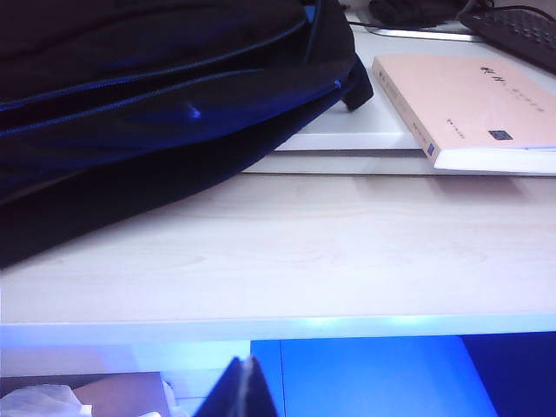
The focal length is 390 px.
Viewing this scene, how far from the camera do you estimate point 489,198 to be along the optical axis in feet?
1.264

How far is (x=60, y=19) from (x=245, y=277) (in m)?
0.199

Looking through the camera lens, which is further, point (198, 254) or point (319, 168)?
point (319, 168)

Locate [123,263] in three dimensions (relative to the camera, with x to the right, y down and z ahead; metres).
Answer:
(-0.118, 0.040, 0.289)

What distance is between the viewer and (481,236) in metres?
0.343

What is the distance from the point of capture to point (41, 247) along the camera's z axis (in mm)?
284

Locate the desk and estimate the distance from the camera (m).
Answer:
(287, 261), 0.304 m

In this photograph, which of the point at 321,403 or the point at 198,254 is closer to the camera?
the point at 198,254

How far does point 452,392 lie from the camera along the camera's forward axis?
39.59 inches

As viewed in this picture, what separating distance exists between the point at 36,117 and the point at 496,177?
0.409 metres

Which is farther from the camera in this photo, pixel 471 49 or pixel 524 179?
pixel 471 49

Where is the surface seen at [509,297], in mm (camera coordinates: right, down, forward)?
(167, 66, 295)

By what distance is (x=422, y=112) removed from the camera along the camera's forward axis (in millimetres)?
352

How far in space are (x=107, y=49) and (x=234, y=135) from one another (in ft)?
0.316

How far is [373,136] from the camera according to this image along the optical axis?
0.360 m

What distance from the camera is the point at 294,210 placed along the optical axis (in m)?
0.348

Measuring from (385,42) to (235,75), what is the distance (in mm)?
394

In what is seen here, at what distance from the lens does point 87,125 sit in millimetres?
204
